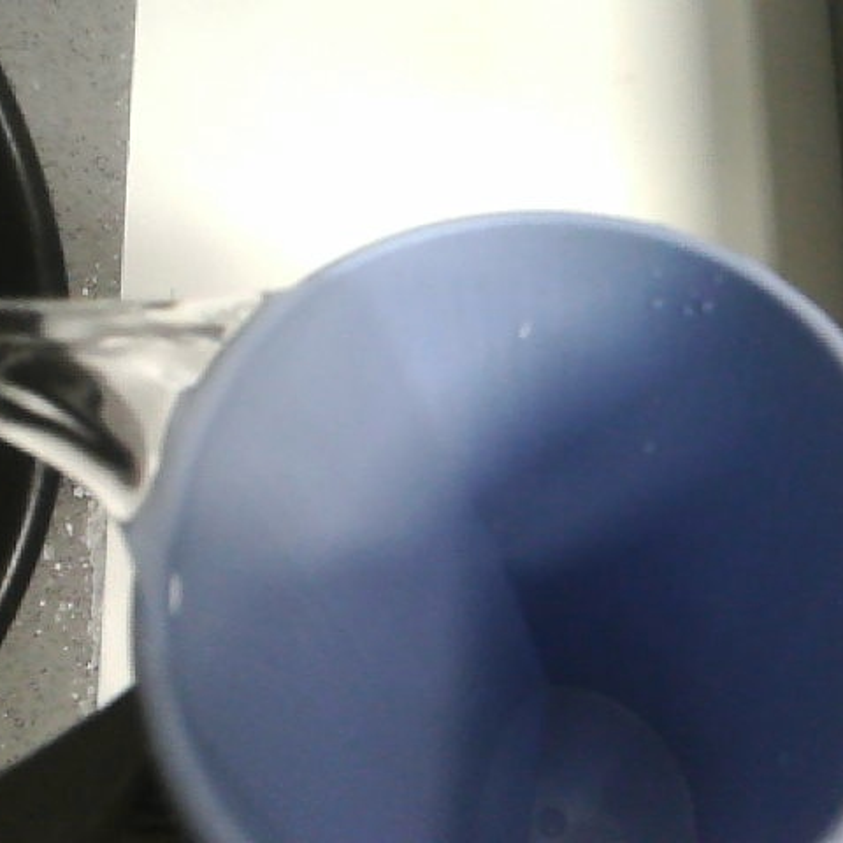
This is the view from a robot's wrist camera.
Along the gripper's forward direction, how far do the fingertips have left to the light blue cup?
1.2 cm
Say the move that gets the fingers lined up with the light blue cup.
0.2 cm left and 0.9 cm up
